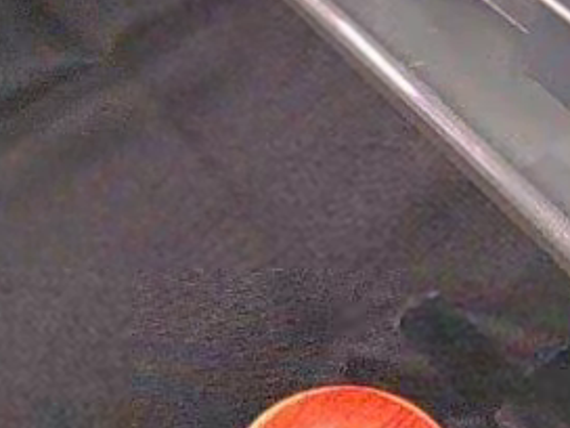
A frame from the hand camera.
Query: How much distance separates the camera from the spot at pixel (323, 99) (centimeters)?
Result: 27.8
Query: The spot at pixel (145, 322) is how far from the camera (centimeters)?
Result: 24.1
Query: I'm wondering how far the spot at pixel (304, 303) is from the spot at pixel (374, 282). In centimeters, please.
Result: 2.2
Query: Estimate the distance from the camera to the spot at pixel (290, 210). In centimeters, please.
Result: 25.9
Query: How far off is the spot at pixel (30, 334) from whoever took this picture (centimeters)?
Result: 23.9
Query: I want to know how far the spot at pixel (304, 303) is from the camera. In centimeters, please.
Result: 24.3
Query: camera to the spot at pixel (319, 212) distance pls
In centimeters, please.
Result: 25.8
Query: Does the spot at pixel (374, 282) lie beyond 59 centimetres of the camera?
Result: No
